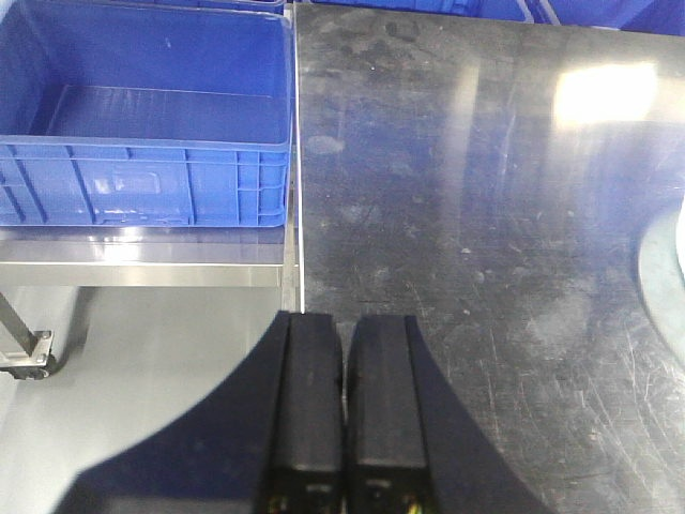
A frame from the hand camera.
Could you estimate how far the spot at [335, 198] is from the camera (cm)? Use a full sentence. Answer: In this image, the depth of the spot at [335, 198] is roughly 30.0 centimetres.
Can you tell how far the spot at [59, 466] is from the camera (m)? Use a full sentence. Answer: From where the picture was taken, the spot at [59, 466] is about 0.813 metres away.
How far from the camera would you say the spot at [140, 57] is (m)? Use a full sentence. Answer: Seen from the camera, the spot at [140, 57] lies at a depth of 0.828 metres.
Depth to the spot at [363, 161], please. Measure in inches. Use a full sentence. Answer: The range from the camera to the spot at [363, 161] is 12.7 inches.
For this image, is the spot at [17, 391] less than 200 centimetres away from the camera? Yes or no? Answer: Yes.
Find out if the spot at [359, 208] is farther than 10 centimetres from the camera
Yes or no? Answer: Yes.
